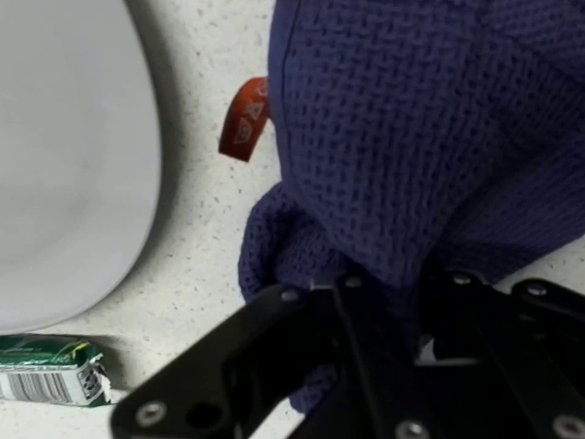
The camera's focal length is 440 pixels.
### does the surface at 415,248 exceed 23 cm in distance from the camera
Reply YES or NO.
NO

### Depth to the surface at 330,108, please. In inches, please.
5.1 in

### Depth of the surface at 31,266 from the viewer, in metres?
0.238 m

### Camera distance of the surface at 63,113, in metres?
0.193 m

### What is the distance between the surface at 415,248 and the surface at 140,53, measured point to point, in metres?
0.122 m

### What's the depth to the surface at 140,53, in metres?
0.167 m

